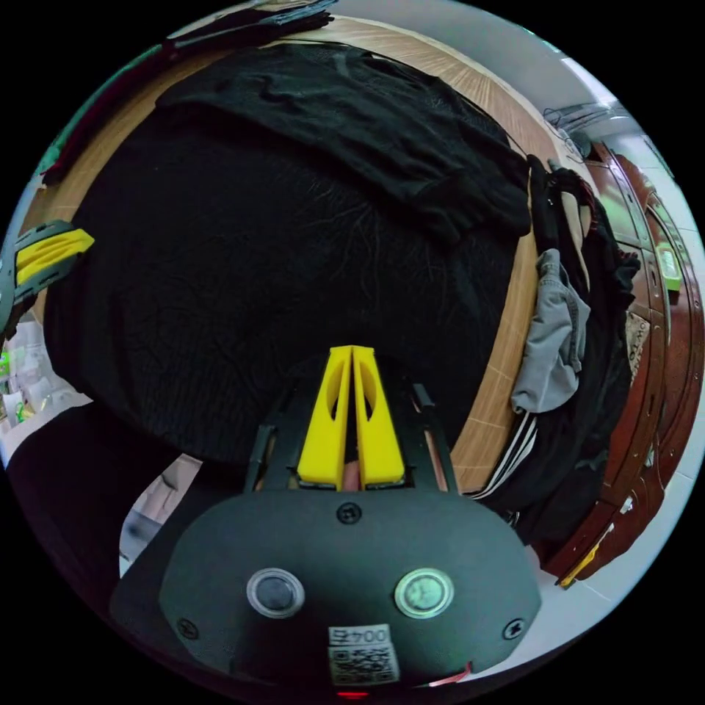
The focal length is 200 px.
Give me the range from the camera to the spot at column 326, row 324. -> The spot at column 326, row 324 sits about 14.3 centimetres away.
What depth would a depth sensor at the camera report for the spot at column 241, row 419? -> About 13.3 centimetres.
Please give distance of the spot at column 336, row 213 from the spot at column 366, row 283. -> Approximately 6.2 centimetres.
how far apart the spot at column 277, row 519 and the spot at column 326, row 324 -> The distance is about 12.1 centimetres.
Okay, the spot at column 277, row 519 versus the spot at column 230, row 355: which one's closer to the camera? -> It's the spot at column 277, row 519.
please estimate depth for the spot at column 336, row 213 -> 13.5 centimetres from the camera.
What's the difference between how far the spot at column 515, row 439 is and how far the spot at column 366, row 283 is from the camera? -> Around 6.0 centimetres deeper.
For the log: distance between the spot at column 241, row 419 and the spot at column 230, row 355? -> It's about 4.8 centimetres.
